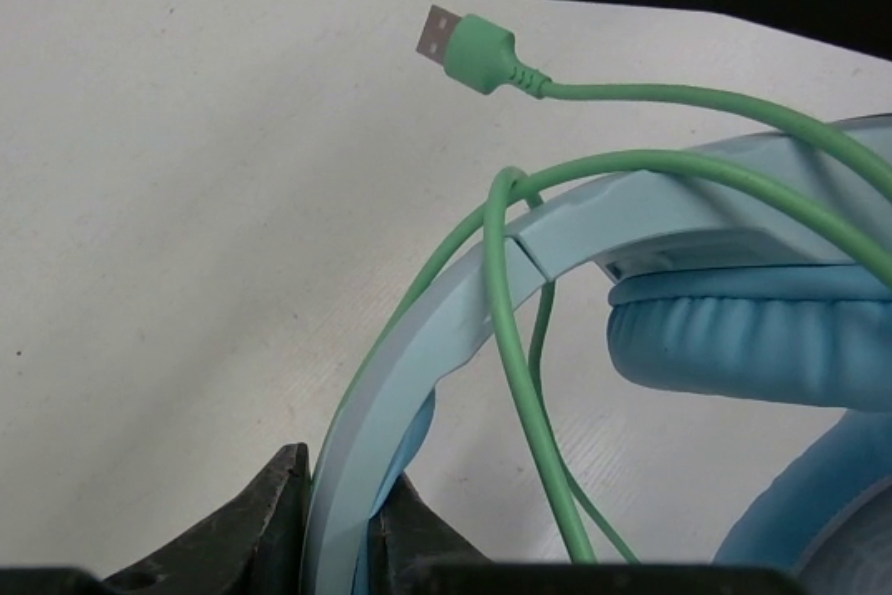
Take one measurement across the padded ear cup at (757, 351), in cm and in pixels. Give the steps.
Actual size: about 2.3 cm
Endpoints: (755, 399), (761, 268)
Size in the image = sqrt((761 - 755)^2 + (399 - 268)^2) = 131 px
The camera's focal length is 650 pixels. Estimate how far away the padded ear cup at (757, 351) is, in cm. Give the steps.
Distance from the camera = focal length * actual size / size in the image = 650 * 2.3 / 131 = 11.4 cm
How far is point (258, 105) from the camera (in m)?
0.402
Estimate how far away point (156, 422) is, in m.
0.367
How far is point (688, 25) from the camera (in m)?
0.439
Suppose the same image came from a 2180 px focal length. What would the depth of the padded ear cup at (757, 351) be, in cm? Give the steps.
Distance from the camera = focal length * actual size / size in the image = 2180 * 2.3 / 131 = 38.3 cm
